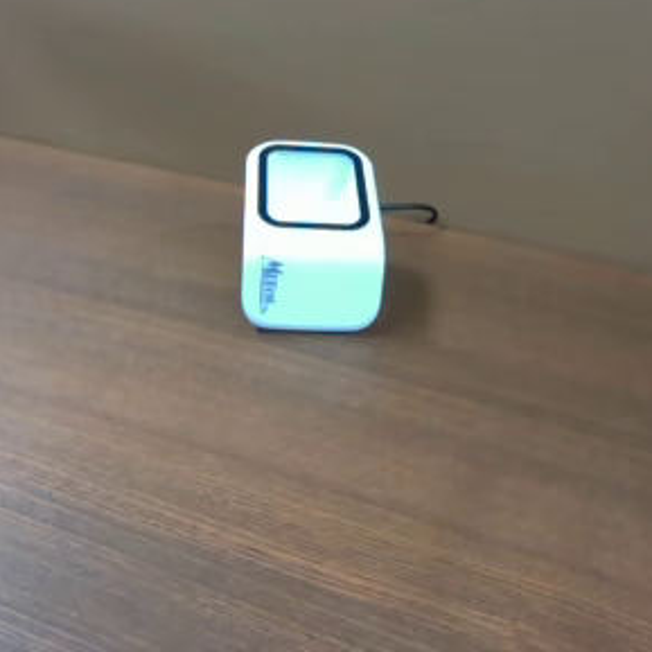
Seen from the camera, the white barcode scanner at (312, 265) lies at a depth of 17.8 inches.
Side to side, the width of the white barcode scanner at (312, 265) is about 3.4 inches.
